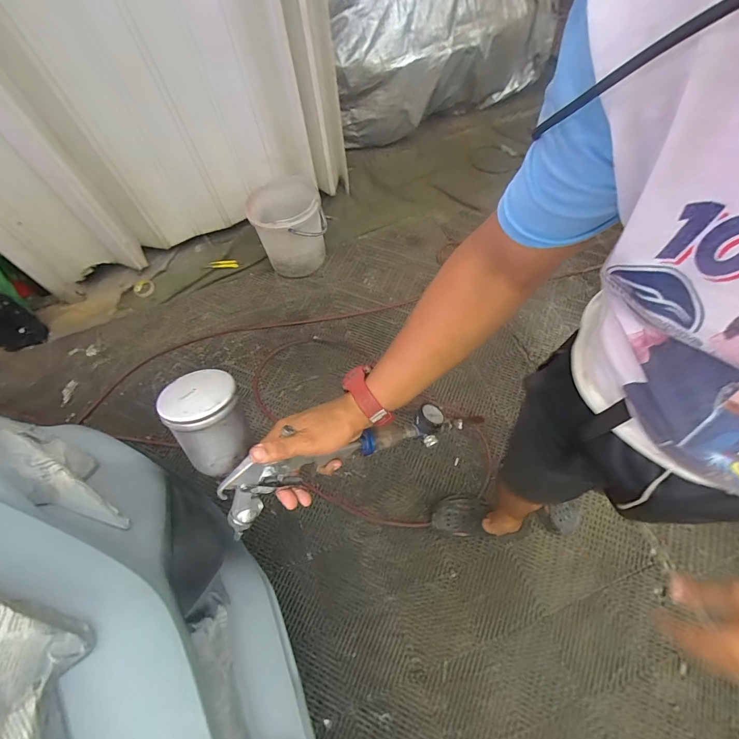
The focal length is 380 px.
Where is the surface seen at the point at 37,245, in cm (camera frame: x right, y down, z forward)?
(-136.7, -50.8, 156.2)

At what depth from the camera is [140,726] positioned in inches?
14.68

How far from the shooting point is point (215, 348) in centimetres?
157.0

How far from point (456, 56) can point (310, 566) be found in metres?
2.28

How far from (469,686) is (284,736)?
702 millimetres

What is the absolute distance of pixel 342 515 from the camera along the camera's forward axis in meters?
1.27

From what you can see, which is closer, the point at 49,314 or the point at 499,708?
the point at 499,708

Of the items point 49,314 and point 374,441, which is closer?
point 374,441

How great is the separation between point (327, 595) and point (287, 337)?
960 millimetres

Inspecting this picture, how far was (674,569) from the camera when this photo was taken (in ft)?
3.81

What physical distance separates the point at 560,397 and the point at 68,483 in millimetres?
748

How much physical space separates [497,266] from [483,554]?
1.10 meters

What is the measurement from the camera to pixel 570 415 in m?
0.56

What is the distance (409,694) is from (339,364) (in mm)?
1076

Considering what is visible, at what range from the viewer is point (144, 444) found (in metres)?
1.40

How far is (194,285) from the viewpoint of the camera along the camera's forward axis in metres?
1.73

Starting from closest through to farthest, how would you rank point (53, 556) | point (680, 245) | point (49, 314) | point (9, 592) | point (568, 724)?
point (680, 245) < point (9, 592) < point (53, 556) < point (568, 724) < point (49, 314)

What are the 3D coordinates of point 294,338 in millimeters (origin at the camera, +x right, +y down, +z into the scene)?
(-315, -130, 1599)

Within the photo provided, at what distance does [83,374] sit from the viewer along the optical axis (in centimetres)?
155.3

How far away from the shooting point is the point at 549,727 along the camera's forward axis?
3.329 ft

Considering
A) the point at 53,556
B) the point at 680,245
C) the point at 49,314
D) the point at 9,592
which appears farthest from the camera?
the point at 49,314

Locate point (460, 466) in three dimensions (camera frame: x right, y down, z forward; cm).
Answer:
(32.1, 33.9, 133.3)

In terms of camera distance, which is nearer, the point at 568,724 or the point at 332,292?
the point at 568,724
